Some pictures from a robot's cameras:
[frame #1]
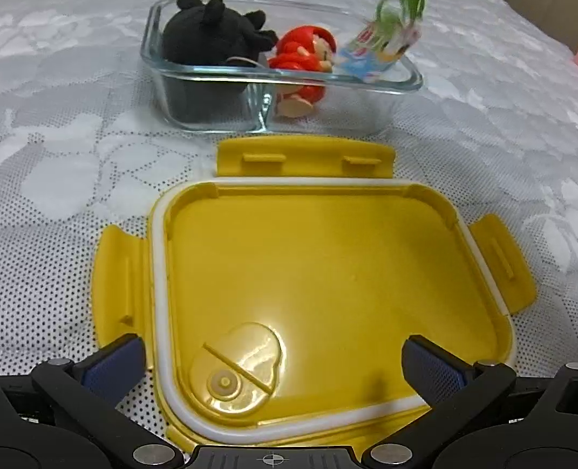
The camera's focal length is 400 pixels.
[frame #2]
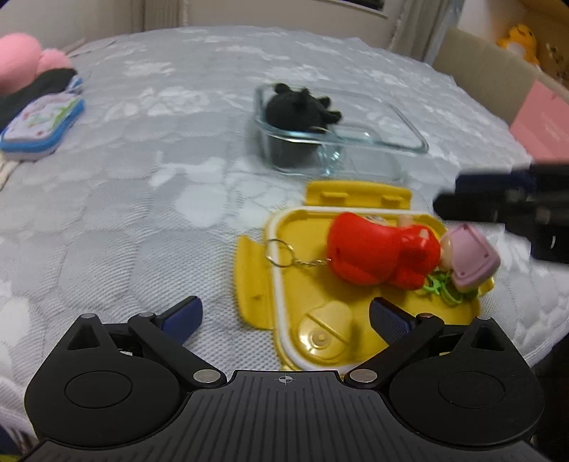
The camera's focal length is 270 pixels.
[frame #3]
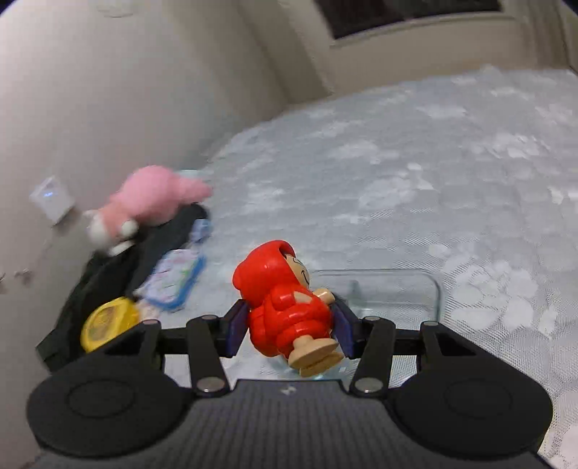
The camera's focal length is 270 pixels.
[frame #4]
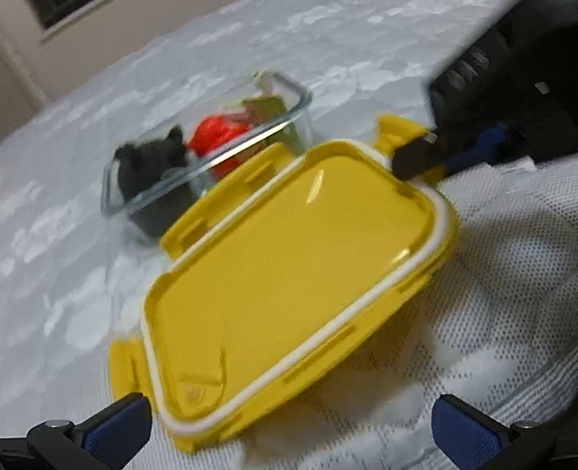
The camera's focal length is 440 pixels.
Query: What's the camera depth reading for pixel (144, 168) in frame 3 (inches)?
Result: 33.8 inches.
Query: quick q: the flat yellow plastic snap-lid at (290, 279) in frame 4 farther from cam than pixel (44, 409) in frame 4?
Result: No.
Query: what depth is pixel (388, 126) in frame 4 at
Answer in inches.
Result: 9.9 inches.
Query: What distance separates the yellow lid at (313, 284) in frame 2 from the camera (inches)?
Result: 7.3 inches.
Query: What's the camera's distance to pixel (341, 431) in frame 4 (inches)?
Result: 7.6 inches.
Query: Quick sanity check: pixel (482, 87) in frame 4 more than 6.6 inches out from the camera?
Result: No.
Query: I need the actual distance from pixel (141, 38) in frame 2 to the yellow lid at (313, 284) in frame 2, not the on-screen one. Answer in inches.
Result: 45.9 inches.
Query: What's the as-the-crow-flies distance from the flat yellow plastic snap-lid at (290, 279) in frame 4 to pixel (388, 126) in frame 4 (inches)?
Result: 4.3 inches.
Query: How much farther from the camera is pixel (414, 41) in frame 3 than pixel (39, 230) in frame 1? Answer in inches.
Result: 45.3 inches.
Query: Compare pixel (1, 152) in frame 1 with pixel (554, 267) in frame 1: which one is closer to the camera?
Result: Pixel (1, 152) in frame 1.
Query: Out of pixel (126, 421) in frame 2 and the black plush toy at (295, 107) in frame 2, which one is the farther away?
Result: The black plush toy at (295, 107) in frame 2.
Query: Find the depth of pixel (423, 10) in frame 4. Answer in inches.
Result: 23.7 inches.
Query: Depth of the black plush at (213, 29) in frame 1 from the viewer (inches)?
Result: 9.1 inches.
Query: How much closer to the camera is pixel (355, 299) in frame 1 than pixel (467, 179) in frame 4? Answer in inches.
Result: 3.4 inches.
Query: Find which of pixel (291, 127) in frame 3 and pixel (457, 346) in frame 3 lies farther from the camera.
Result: Pixel (291, 127) in frame 3.
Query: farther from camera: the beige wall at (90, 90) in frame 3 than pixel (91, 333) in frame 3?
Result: Yes.
